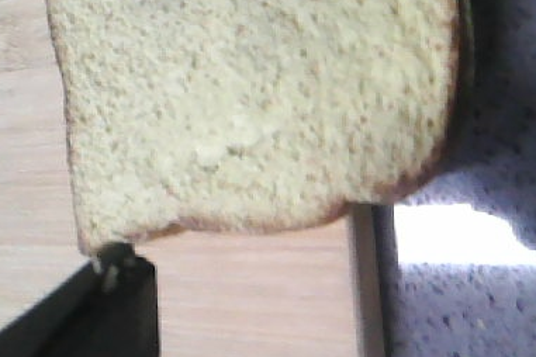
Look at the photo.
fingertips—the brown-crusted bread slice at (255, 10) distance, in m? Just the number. 0.108
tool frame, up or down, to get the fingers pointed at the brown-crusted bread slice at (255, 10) up
